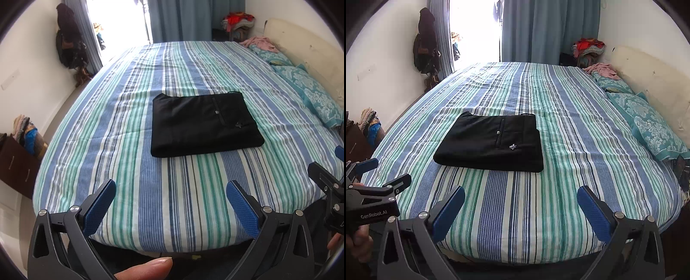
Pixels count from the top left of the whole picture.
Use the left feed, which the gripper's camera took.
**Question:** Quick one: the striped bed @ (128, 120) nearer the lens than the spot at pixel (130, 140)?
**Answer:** no

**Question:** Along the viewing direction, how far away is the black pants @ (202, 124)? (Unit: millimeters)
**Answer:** Looking through the camera, the black pants @ (202, 124) is about 339 mm away.

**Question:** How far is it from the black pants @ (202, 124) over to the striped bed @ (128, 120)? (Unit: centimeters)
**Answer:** The Euclidean distance from the black pants @ (202, 124) to the striped bed @ (128, 120) measures 25.4 cm.

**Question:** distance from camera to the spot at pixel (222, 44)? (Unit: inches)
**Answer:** Seen from the camera, the spot at pixel (222, 44) lies at a depth of 44.4 in.

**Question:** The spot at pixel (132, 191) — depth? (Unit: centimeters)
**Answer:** Seen from the camera, the spot at pixel (132, 191) lies at a depth of 28.0 cm.

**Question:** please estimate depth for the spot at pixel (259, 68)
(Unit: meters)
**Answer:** Relative to the camera, the spot at pixel (259, 68) sits at a depth of 0.712 m.

